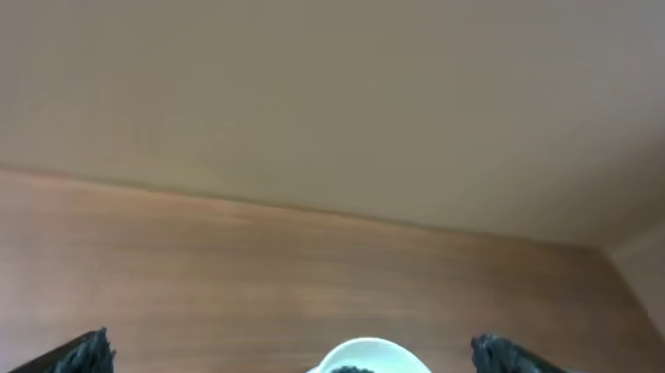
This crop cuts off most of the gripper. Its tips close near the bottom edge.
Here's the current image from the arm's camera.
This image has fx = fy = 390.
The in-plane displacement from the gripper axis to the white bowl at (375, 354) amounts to 0.08 metres to the right and 0.26 metres down.
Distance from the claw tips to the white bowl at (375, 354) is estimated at 0.37 metres.
